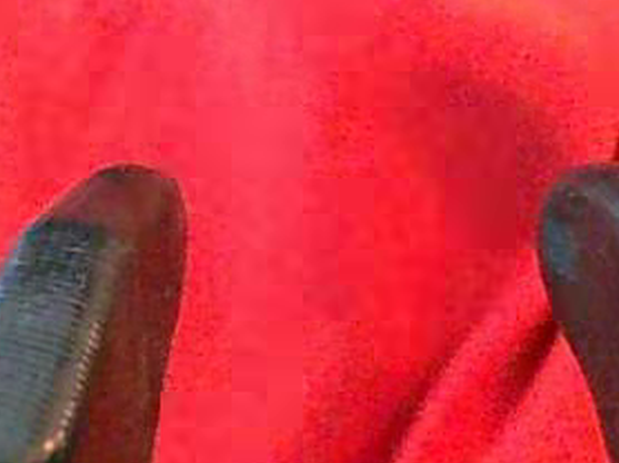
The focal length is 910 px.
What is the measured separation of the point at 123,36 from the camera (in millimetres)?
239

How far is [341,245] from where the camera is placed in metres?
0.191

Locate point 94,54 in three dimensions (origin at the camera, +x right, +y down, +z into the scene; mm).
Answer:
(-57, -47, 240)

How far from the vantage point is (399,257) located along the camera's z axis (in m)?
0.186

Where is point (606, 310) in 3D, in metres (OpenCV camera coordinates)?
(0.029, 0.008, 0.091)

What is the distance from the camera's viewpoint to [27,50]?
249mm

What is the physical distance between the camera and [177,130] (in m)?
0.221

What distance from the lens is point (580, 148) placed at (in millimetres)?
185

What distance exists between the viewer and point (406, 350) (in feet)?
0.582

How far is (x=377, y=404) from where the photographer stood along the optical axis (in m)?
0.173

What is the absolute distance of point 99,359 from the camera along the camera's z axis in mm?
66
